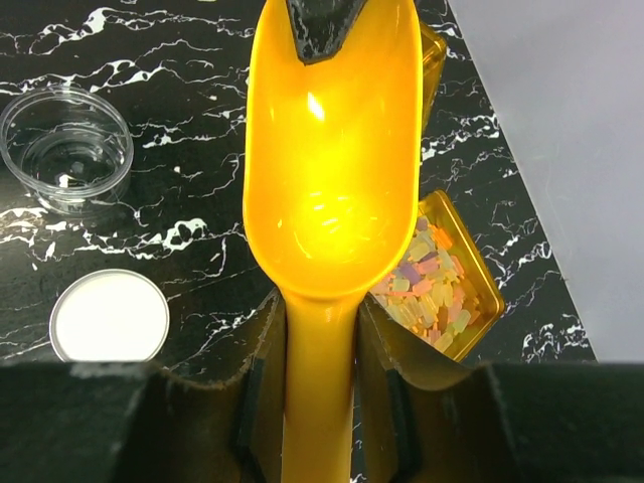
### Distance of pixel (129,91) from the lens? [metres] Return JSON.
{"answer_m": 0.369}

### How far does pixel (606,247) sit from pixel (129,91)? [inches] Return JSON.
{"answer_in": 25.1}

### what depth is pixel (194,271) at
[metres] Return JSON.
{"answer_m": 0.363}

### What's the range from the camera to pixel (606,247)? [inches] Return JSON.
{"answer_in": 22.1}

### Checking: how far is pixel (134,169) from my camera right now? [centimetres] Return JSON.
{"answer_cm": 35.7}

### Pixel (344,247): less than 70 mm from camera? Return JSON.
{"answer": false}

